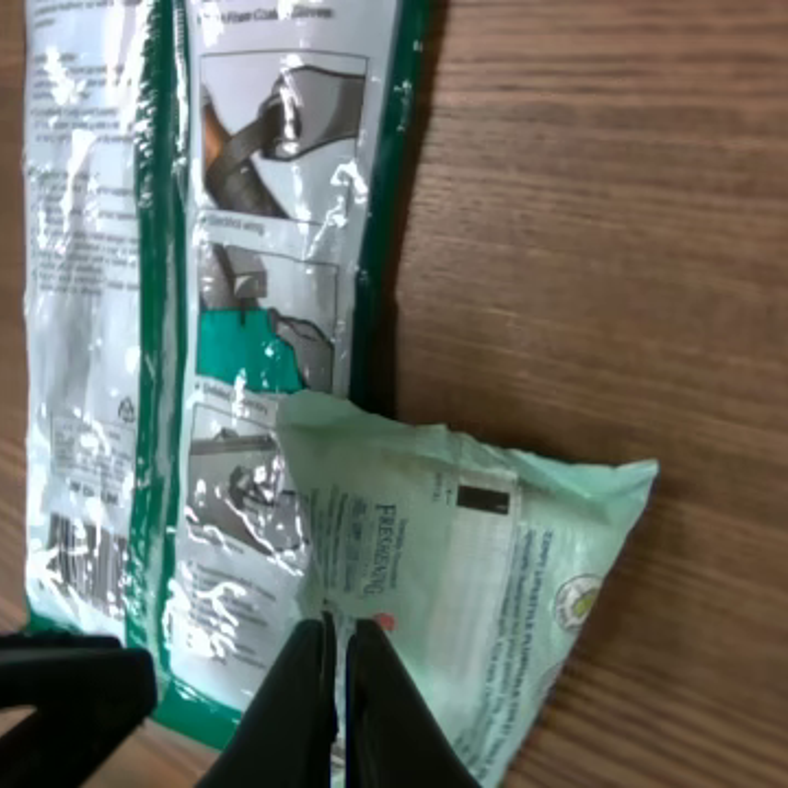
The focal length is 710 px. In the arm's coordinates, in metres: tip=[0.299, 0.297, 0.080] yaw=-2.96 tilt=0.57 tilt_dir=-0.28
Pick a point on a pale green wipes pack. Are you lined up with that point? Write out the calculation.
Pale green wipes pack: at (469, 532)
Where the gripper would land: (474, 528)
Error right in the picture ≈ -0.001 m
Error up in the picture ≈ -0.002 m
Picture right, in the arm's axes = (cos(yaw), sin(yaw)) = (cos(-2.96), sin(-2.96)) = (-0.984, -0.181)
Picture up, in the arm's axes = (-sin(yaw), cos(yaw)) = (0.181, -0.984)
Move = error right × picture right + error up × picture up = -0.001 × (-0.984, -0.181) + (-0.002) × (0.181, -0.984) = (0.001, 0.002) m
Goal = tip + move = (0.299, 0.297) + (0.001, 0.002) = (0.300, 0.299) m
Distance to move = √(0.001² + 0.002²) = 0.002 m
Lined up (within 0.02 m)? 0.002 < 0.02, so yes
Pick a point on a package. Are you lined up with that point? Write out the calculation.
Package: at (281, 132)
Where the gripper would land: (474, 528)
Error right in the picture ≈ -0.061 m
Error up in the picture ≈ 0.082 m
Picture right, in the arm's axes = (cos(yaw), sin(yaw)) = (cos(-2.96), sin(-2.96)) = (-0.984, -0.181)
Picture up, in the arm's axes = (-sin(yaw), cos(yaw)) = (0.181, -0.984)
Move = error right × picture right + error up × picture up = -0.061 × (-0.984, -0.181) + 0.082 × (0.181, -0.984) = (0.075, -0.070) m
Goal = tip + move = (0.299, 0.297) + (0.075, -0.070) = (0.374, 0.227) m
Distance to move = √(0.075² + (-0.070)²) = 0.103 m
Lined up (within 0.02 m)? 0.103 ≥ 0.02, so no
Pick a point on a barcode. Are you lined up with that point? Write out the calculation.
Barcode: at (90, 550)
Where the gripper would land: (474, 528)
Error right in the picture ≈ -0.141 m
Error up in the picture ≈ -0.043 m
Picture right, in the arm's axes = (cos(yaw), sin(yaw)) = (cos(-2.96), sin(-2.96)) = (-0.984, -0.181)
Picture up, in the arm's axes = (-sin(yaw), cos(yaw)) = (0.181, -0.984)
Move = error right × picture right + error up × picture up = -0.141 × (-0.984, -0.181) + (-0.043) × (0.181, -0.984) = (0.131, 0.068) m
Goal = tip + move = (0.299, 0.297) + (0.131, 0.068) = (0.430, 0.365) m
Distance to move = √(0.131² + 0.068²) = 0.148 m
Lined up (within 0.02 m)? 0.148 ≥ 0.02, so no
